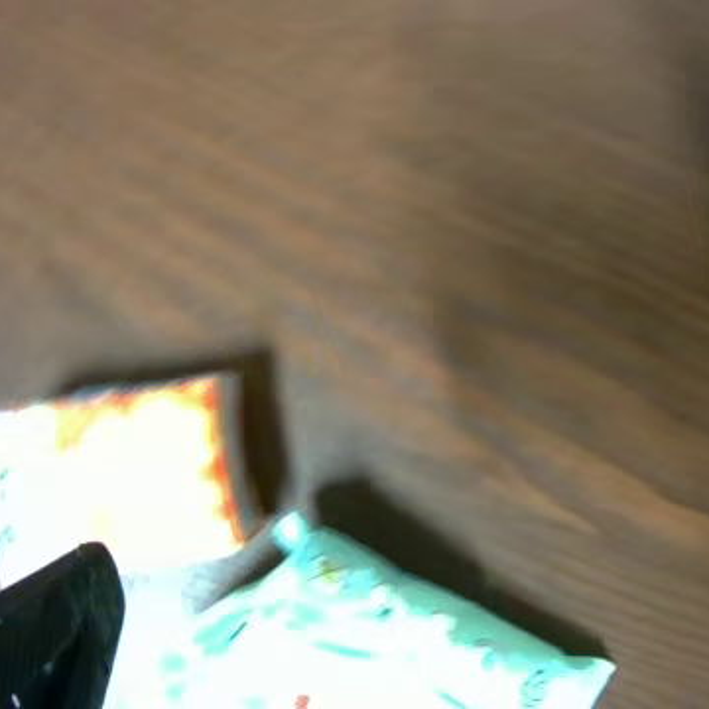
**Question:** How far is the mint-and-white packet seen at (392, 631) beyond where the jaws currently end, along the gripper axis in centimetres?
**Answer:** 6.3

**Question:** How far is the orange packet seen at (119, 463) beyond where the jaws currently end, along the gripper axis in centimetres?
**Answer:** 8.0

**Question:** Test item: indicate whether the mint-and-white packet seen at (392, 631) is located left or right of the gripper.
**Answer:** left

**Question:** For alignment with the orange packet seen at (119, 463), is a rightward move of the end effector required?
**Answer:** nope

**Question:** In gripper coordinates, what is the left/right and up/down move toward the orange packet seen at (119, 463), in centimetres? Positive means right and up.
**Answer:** [-8.8, -3.3]

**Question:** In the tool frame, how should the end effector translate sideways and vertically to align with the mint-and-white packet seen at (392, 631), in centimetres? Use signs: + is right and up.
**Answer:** [-1.0, -8.0]

